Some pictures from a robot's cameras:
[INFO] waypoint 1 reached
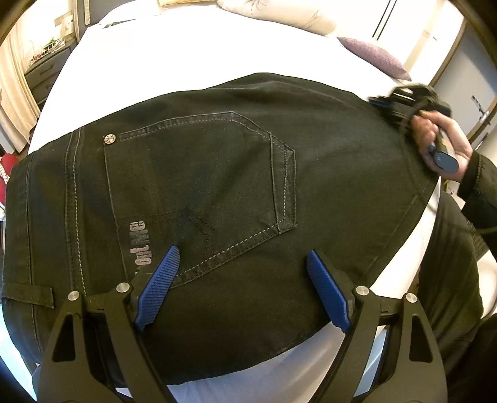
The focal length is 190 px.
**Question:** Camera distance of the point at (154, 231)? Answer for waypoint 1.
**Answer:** Looks like 10.9 centimeters.

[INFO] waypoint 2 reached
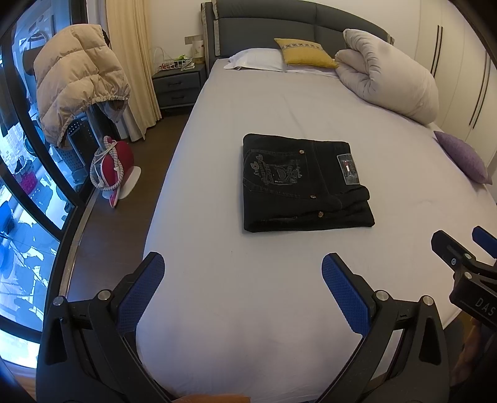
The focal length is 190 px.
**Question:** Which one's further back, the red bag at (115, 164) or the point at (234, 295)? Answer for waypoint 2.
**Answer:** The red bag at (115, 164).

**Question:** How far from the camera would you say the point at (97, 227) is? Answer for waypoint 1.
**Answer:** Estimated at 10.3 centimeters.

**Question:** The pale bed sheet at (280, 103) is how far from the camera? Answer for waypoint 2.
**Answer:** Estimated at 65.3 centimeters.

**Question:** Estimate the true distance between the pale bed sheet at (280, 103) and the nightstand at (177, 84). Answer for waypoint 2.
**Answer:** Around 109.0 centimeters.

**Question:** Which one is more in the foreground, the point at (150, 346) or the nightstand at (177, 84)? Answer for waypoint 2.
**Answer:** The point at (150, 346) is closest.

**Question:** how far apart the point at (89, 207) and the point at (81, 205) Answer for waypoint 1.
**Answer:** The distance is about 0.9 centimeters.

